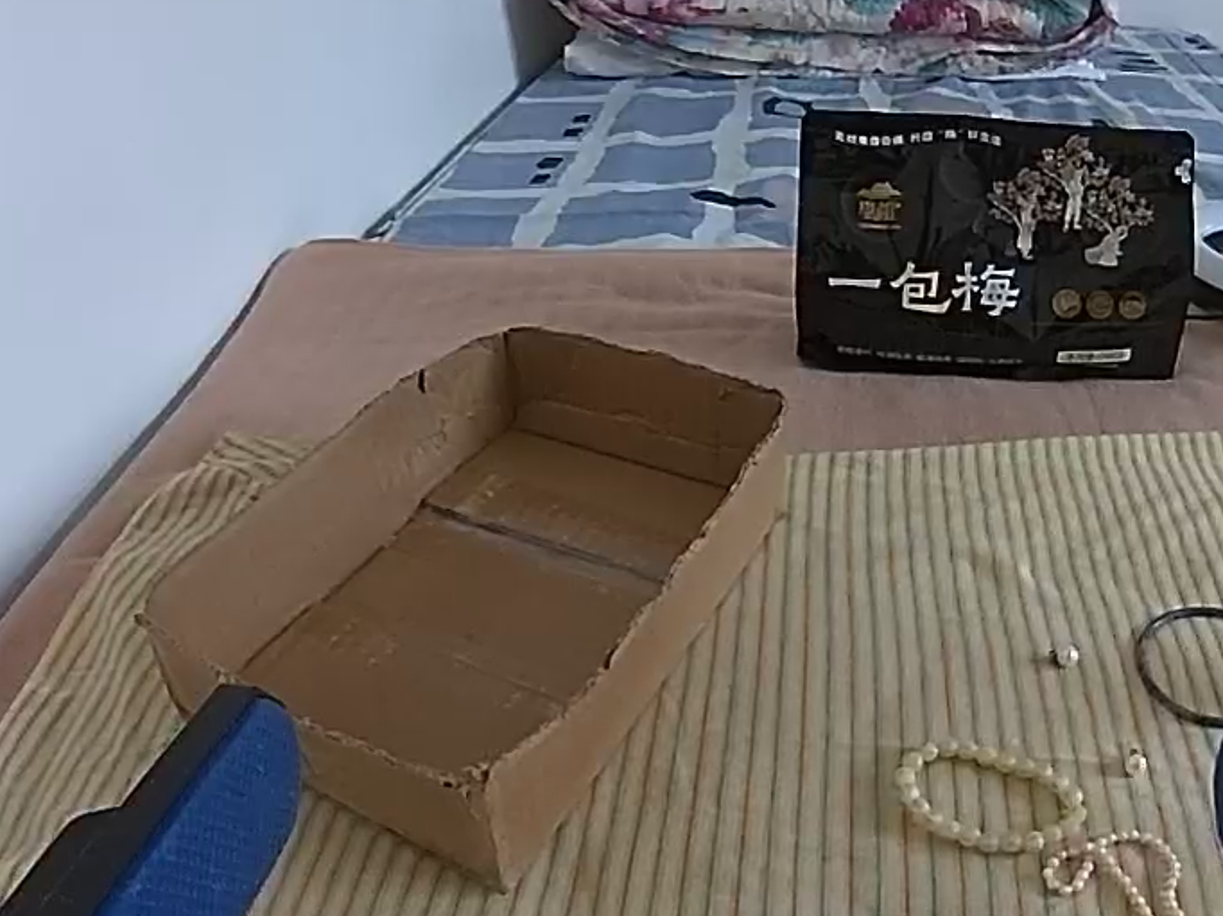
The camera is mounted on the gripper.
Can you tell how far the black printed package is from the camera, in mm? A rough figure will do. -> Around 633 mm
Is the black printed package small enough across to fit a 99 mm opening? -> No
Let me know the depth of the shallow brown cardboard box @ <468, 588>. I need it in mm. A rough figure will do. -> Around 474 mm
